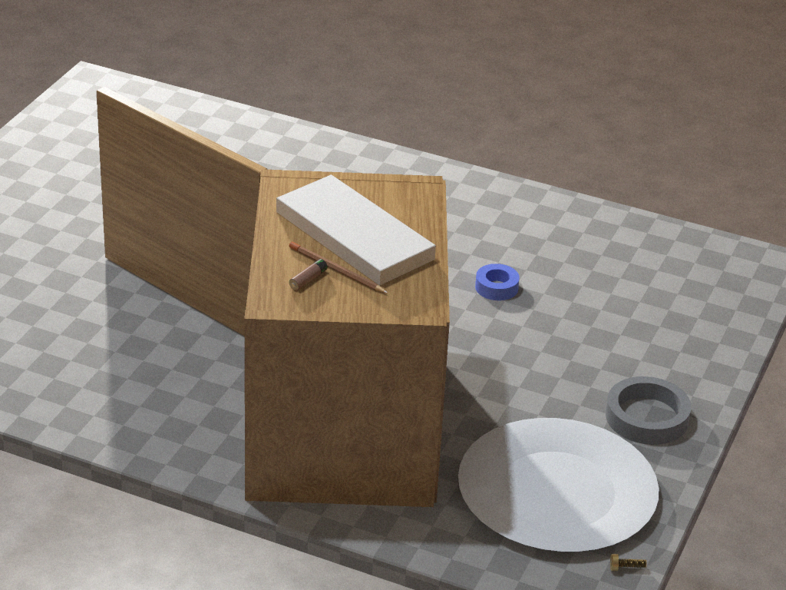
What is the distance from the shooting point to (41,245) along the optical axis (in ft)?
8.712

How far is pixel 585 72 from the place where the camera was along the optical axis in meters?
4.821

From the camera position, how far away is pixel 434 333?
212.0 centimetres

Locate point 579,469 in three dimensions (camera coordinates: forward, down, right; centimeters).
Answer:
(232.5, 20.4, 21.9)

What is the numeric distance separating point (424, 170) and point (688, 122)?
1931mm

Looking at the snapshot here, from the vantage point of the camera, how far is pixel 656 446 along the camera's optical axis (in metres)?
2.369

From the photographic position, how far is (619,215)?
109.14 inches

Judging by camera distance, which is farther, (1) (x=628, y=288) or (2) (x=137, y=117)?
(1) (x=628, y=288)

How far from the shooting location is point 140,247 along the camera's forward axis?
8.436 ft

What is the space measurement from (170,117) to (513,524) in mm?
993

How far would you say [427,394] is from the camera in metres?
2.169

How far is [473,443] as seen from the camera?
2337mm

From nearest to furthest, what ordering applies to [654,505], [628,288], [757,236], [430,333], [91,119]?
[430,333] → [654,505] → [628,288] → [91,119] → [757,236]

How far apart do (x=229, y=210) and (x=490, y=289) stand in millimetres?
382

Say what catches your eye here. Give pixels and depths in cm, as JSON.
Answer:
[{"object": "bolt", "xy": [625, 562], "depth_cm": 218.8}]

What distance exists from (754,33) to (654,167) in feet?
2.393

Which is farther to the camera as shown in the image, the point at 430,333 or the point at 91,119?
the point at 91,119

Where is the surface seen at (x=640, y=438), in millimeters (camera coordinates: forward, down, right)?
(2369, 171, 296)
